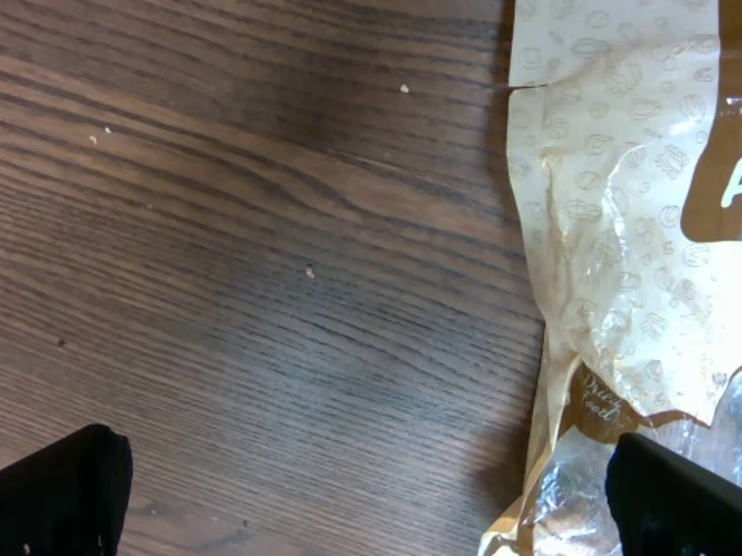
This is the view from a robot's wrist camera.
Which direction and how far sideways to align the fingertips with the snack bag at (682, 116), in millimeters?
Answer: 71 mm to the right
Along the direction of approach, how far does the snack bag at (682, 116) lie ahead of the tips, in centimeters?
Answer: Approx. 4 cm
